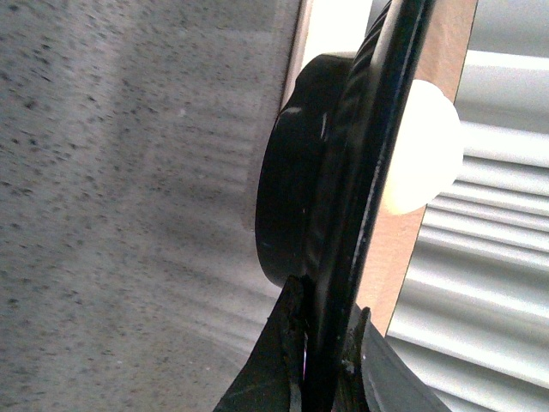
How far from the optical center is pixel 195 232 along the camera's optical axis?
0.207m

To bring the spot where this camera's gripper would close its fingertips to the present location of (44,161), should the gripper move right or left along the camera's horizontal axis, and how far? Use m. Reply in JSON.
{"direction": "left", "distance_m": 0.081}

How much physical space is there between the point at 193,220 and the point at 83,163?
8.6 centimetres

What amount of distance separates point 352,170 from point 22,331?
0.120 meters

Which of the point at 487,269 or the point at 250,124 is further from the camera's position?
the point at 487,269

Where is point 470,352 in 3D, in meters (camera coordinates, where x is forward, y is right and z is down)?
(0.564, 0.326, 0.237)

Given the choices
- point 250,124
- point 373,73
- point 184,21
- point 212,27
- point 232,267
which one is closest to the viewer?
point 373,73

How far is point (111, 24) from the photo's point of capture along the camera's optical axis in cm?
11.9

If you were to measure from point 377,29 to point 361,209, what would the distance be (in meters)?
0.042

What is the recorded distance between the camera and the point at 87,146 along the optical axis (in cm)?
12.1

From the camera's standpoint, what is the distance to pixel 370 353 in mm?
68

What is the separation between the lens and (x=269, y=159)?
122 millimetres

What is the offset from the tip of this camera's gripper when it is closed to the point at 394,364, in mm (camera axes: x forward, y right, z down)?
(-34, 16, 8)

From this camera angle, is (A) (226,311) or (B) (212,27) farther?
(A) (226,311)

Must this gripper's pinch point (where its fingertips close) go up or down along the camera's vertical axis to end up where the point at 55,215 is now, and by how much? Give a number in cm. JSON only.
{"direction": "up", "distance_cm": 2.1}

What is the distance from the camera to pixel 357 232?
63 mm

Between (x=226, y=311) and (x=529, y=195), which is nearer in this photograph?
(x=226, y=311)

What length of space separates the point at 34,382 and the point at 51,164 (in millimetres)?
79

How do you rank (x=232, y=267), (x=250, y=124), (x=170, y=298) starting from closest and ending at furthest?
1. (x=170, y=298)
2. (x=250, y=124)
3. (x=232, y=267)

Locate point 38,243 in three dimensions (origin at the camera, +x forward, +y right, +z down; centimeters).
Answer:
(11.1, -7.7, 1.1)

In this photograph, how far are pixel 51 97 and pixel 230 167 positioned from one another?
0.135 m

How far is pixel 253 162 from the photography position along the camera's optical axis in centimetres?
27.0

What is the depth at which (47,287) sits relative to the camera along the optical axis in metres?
0.118

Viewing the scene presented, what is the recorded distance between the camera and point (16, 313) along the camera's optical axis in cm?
10.9

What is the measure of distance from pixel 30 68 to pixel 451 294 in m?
0.631

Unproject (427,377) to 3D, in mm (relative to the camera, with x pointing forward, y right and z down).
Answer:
(583, 263, 288)

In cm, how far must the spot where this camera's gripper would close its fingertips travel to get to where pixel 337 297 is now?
3.6
